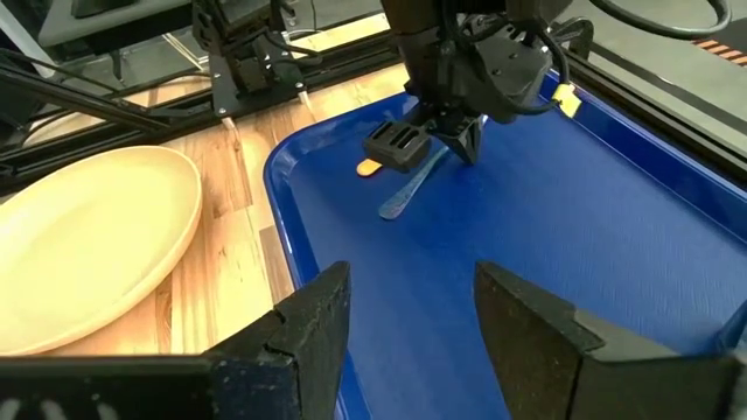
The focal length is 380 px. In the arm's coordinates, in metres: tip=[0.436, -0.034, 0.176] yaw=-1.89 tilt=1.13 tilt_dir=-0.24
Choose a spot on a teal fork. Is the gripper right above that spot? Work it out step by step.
Teal fork: pixel (409, 193)
Where the gripper would land: below the image
Offset right in the image ≈ -0.011 m
Offset up in the image ≈ 0.208 m
Image right, in the arm's axes = (cos(yaw), sin(yaw)) = (cos(-1.89), sin(-1.89)) = (-0.314, -0.949)
Image up, in the arm's axes = (-sin(yaw), cos(yaw)) = (0.949, -0.314)
Move = offset right * image right + offset up * image up = -0.011 * (-0.314, -0.949) + 0.208 * (0.949, -0.314) = (0.201, -0.055) m
Goal = tip + move = (0.436, -0.034) + (0.201, -0.055) = (0.637, -0.089) m
Length of the move = sqrt(0.201^2 + (-0.055)^2) = 0.208 m
Lined up (within 0.02 m)? 0.208 >= 0.02, so no
